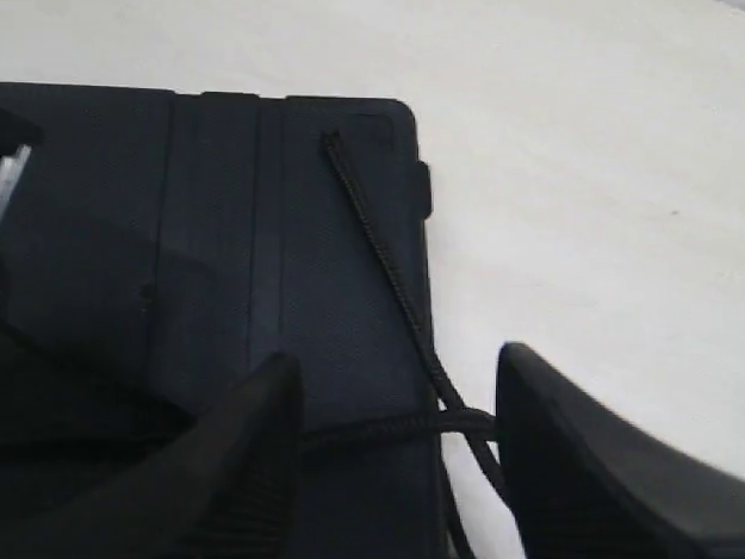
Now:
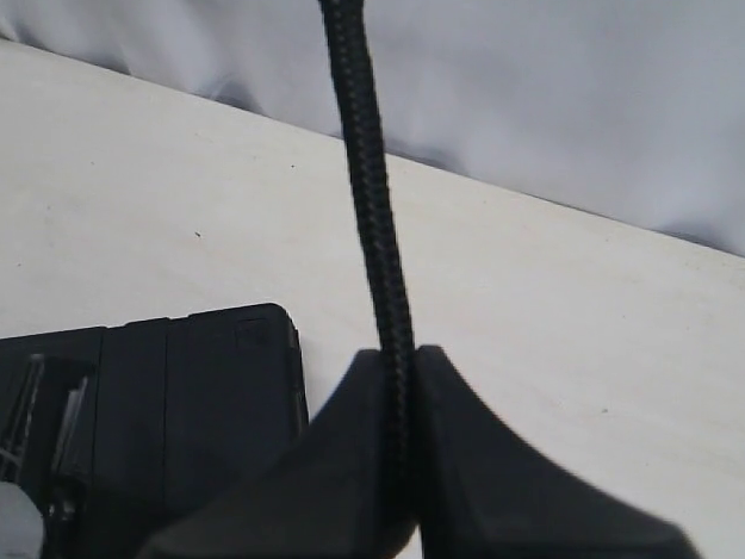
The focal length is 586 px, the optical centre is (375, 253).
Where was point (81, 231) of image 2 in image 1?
out of view
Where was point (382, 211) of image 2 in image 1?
moved
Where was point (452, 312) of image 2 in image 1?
[495, 85]
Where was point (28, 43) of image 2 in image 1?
out of view
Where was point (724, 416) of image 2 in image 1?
out of view
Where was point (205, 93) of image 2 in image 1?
out of view
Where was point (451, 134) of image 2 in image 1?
out of view
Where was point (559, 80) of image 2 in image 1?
out of view
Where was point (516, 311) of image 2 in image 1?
[577, 89]
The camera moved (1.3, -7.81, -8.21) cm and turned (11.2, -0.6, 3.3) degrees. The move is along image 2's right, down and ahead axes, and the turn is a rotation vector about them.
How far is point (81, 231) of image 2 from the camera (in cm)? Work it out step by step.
In image 1: out of view, so can't triangulate
Estimated depth ≈ 46.6 cm
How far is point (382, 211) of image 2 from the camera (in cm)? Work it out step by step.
In image 1: it moved, so can't triangulate
Estimated depth ≈ 10.3 cm
